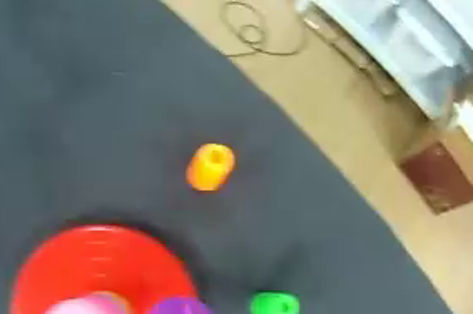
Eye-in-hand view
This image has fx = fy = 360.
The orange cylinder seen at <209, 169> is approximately 4 centimeters in width.
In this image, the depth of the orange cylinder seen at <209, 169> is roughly 32 centimeters.
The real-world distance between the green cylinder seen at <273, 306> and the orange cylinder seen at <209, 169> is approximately 14 centimeters.
